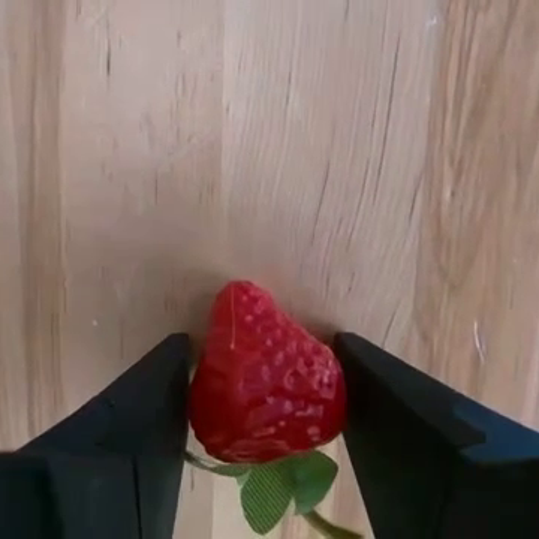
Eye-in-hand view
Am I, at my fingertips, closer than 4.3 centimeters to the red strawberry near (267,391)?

Yes.

